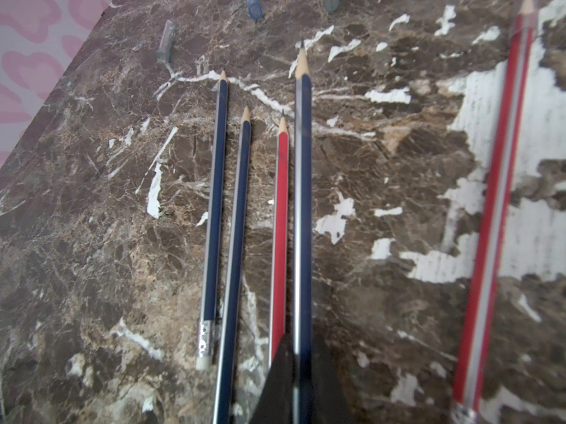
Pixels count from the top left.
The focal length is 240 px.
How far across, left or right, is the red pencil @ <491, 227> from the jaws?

right by 0.070 metres

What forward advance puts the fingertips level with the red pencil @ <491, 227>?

approx. 0.014 metres

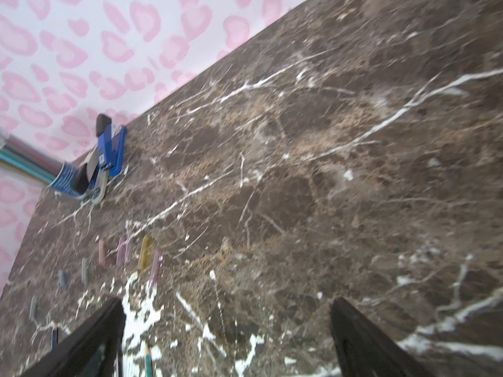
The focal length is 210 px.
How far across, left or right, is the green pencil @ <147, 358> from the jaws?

left by 0.095 metres

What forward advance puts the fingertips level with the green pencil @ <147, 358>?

approx. 0.081 metres

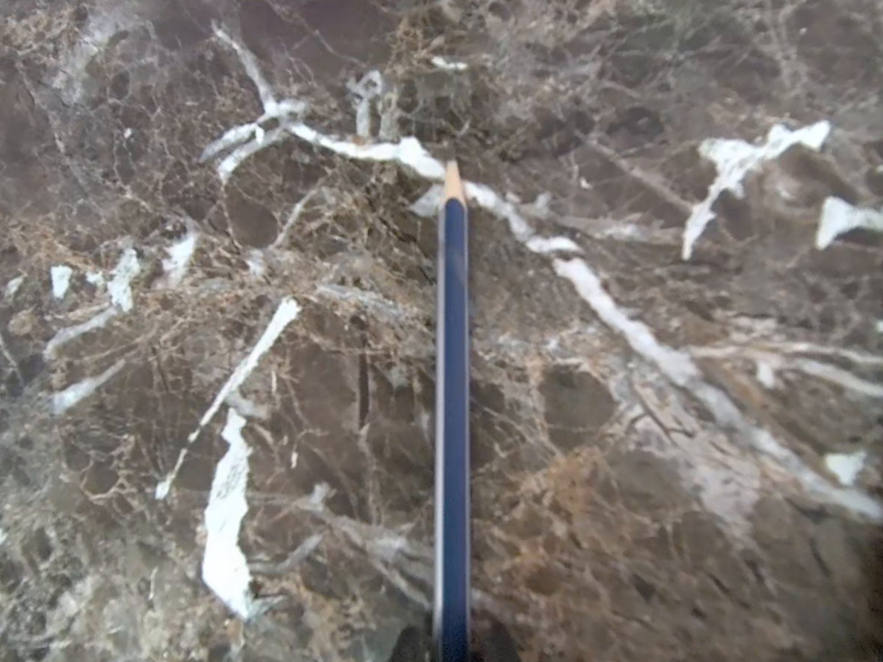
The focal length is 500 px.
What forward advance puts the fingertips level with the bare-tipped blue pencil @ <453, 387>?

approx. 0.036 metres

